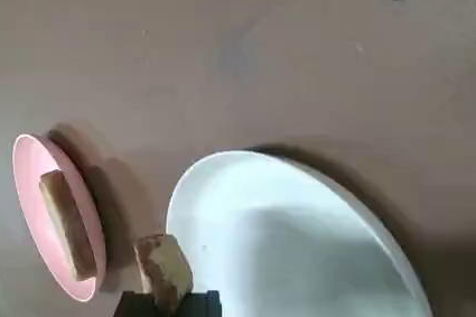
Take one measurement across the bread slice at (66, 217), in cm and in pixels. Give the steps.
Physical size: about 9.9 cm
Endpoints: (49, 173), (89, 276)
Apparent size = sqrt((89 - 49)^2 + (276 - 173)^2) = 110 px
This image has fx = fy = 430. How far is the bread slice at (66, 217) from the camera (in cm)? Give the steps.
Distance = focal length * physical size / apparent size = 430 * 9.9 / 110 = 38.7 cm
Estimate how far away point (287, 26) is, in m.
0.203
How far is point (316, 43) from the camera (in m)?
0.194
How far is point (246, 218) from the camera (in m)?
0.260
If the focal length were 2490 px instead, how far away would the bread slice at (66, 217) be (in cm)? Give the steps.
Distance = focal length * physical size / apparent size = 2490 * 9.9 / 110 = 224.1 cm
